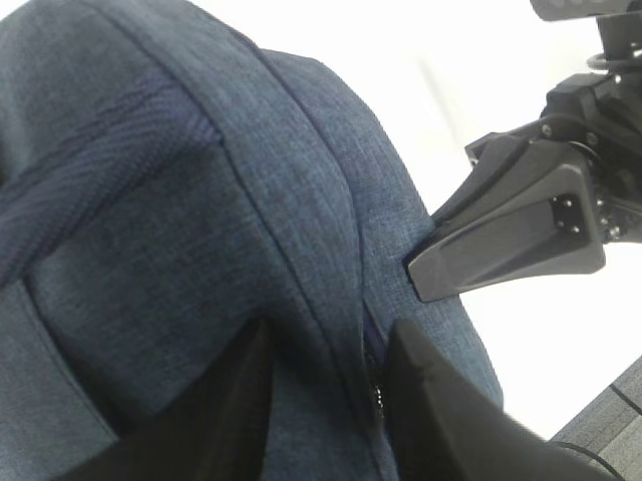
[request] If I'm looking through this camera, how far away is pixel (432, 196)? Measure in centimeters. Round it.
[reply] 37 cm from the camera.
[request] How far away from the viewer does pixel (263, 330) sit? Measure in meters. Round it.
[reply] That's 0.11 m.
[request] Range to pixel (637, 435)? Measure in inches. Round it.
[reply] 54 in or so.
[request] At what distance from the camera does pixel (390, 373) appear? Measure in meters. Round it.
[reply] 0.11 m or so.
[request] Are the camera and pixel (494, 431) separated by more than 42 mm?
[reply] yes
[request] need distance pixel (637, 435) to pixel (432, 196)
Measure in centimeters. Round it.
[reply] 143 cm
